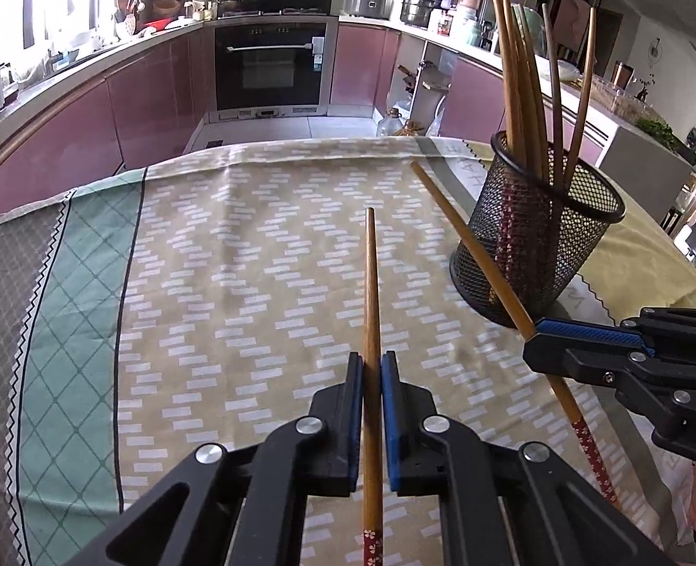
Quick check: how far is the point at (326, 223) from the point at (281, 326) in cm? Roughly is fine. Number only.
9
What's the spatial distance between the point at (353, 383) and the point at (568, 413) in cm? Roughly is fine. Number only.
11
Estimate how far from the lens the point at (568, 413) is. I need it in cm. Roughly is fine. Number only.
12
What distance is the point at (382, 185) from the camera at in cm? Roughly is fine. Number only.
28
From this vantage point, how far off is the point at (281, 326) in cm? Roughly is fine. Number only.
18
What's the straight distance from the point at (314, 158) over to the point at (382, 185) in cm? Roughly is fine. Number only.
7
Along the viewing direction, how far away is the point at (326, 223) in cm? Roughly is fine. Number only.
24
